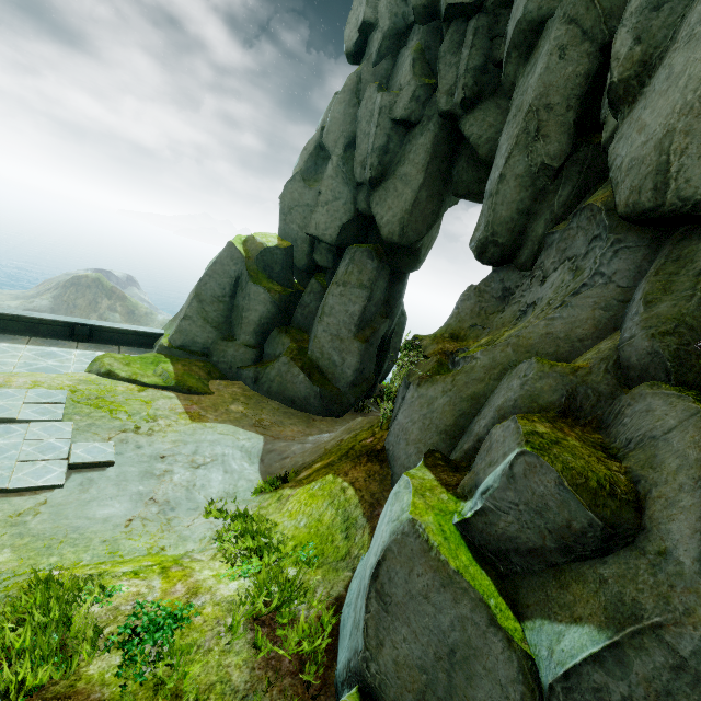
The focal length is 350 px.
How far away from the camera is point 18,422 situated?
7973 mm

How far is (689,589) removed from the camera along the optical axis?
7.04ft

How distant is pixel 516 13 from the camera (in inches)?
312

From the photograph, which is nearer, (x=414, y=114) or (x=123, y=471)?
(x=123, y=471)

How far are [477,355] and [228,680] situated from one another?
5.66 metres

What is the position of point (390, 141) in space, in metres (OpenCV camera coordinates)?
(1.41, -7.38, 12.39)

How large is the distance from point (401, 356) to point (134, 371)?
939 cm

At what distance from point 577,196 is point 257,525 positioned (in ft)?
29.1

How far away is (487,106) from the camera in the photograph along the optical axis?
32.9ft

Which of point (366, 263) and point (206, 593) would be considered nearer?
point (206, 593)

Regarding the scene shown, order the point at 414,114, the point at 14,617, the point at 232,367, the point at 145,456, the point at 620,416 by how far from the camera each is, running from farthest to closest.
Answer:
the point at 232,367
the point at 414,114
the point at 145,456
the point at 14,617
the point at 620,416

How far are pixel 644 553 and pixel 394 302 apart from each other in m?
12.8

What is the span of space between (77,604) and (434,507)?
4.22 metres

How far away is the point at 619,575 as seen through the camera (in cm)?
253

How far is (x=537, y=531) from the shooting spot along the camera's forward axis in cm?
304

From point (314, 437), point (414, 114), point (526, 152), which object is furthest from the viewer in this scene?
point (414, 114)

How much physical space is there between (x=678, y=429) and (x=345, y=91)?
51.9 feet

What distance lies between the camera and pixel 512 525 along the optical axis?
3.19 metres

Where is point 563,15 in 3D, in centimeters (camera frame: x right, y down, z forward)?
(395, -620, 650)

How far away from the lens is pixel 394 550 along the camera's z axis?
3.38 m

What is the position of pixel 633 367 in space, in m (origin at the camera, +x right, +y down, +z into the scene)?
(3.14, 0.19, 3.88)

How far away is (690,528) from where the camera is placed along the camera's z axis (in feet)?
7.63

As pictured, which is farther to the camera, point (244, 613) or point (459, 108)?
point (459, 108)
